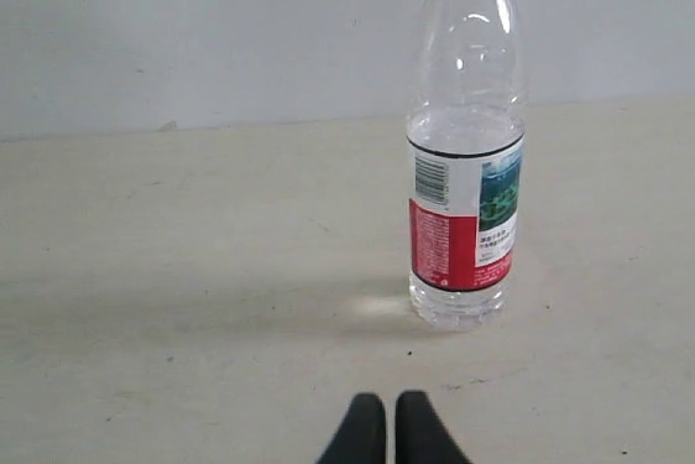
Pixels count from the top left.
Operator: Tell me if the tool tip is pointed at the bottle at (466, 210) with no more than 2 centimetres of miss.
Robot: No.
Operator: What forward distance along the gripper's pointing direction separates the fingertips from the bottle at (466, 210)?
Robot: Close to 0.217 metres.
